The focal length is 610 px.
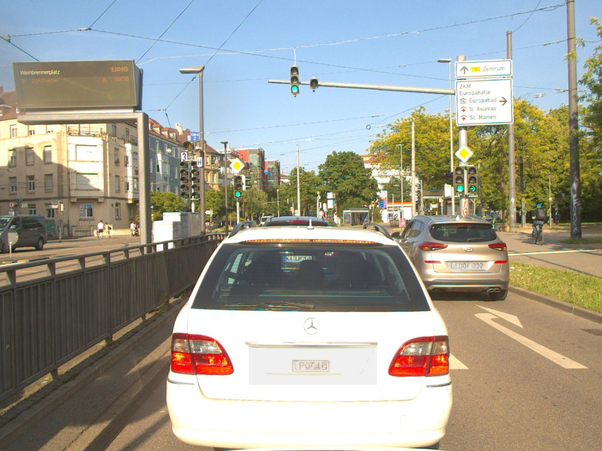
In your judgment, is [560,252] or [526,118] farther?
[526,118]

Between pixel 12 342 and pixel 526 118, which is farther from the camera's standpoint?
pixel 526 118

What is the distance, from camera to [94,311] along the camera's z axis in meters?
5.90

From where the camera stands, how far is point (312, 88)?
18.9 metres

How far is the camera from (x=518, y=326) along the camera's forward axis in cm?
903

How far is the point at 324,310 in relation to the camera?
3.26 metres

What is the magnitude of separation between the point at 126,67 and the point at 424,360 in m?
6.51

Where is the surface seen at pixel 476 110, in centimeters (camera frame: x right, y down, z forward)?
(547, -343, 1888)

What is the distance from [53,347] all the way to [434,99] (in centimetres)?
1626

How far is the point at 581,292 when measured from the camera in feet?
37.6

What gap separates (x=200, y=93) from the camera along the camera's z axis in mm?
13797

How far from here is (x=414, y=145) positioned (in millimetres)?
66435

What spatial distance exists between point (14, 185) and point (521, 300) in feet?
255

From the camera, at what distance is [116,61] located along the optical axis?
838 cm

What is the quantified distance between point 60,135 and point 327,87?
6236cm

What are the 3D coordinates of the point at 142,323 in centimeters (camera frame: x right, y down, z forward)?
(-201, 118, 773)

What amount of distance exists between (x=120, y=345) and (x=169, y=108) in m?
18.1

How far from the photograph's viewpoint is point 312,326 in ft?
10.8

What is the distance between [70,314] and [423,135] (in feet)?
216

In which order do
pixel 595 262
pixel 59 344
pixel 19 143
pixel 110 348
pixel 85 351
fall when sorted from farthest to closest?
pixel 19 143 → pixel 595 262 → pixel 110 348 → pixel 85 351 → pixel 59 344

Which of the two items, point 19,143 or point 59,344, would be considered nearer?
point 59,344

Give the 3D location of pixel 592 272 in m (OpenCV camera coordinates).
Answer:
(7.08, 1.08, 14.63)

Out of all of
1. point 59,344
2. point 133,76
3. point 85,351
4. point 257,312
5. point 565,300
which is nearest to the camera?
point 257,312
